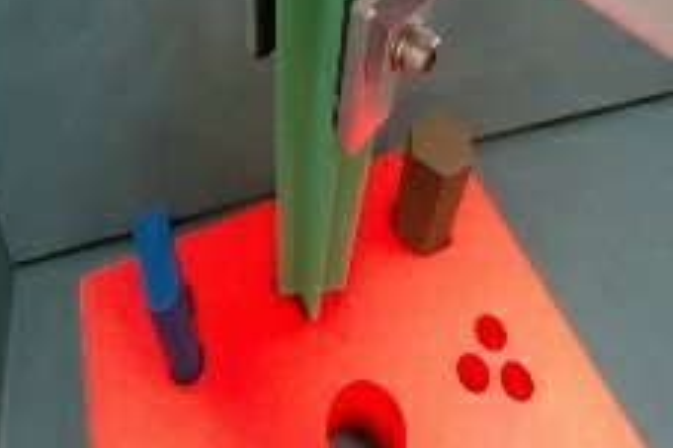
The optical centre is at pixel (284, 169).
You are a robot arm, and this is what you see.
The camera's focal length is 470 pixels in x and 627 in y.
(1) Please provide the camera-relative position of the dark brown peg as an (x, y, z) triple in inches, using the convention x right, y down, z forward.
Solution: 2.8, 0.0, 8.6
